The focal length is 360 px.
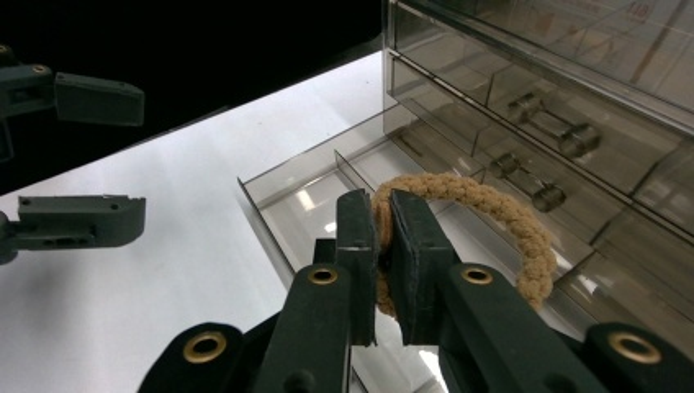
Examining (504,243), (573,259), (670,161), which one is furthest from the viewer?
(504,243)

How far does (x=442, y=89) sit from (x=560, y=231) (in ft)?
0.303

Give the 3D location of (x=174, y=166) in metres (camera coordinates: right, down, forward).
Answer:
(-0.134, -0.023, 0.276)

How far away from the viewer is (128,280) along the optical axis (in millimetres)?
213

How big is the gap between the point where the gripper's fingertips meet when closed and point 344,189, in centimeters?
13.1

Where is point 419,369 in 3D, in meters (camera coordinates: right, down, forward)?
(0.034, 0.081, 0.166)

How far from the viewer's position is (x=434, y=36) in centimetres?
17.9

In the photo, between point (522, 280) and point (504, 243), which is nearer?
point (522, 280)

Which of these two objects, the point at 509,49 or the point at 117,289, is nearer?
the point at 509,49

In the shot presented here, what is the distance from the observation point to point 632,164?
125 mm

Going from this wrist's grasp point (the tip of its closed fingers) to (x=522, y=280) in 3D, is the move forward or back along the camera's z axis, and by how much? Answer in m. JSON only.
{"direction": "back", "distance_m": 0.027}

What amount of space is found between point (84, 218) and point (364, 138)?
171 millimetres

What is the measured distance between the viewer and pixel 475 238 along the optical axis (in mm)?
208

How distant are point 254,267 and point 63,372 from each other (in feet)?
0.352

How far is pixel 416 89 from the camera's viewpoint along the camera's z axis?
212mm

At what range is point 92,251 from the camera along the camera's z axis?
0.755ft

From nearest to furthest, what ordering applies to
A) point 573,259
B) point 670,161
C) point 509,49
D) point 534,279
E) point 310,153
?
point 534,279 → point 670,161 → point 509,49 → point 573,259 → point 310,153

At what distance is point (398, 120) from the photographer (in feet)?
0.804

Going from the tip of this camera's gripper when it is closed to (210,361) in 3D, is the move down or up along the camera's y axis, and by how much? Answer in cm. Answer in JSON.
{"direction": "down", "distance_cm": 1.7}

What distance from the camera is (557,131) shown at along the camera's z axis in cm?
13.7

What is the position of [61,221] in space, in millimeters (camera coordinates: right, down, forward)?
(-107, 10, 132)

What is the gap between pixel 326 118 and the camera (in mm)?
295

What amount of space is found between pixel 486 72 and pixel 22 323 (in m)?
0.283

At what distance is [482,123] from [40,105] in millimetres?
229

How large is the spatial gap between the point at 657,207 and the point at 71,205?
0.214 m

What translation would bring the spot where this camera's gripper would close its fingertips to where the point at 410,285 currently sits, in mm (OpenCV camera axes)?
(4, 12, -40)

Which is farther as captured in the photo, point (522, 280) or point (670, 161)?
point (670, 161)
